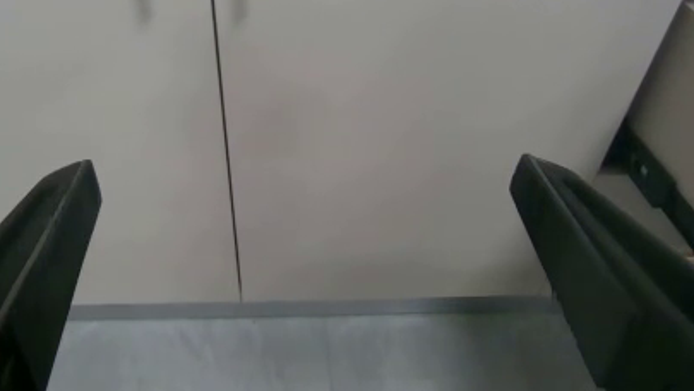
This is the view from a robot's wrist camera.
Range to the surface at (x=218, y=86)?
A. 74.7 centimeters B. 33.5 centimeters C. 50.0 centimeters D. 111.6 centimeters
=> C. 50.0 centimeters
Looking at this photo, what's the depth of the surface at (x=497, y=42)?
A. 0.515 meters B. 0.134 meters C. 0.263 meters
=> A. 0.515 meters
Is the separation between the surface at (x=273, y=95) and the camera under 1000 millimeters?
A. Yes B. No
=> A. Yes
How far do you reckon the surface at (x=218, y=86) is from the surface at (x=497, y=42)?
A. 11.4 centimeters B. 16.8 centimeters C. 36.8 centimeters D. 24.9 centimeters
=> D. 24.9 centimeters
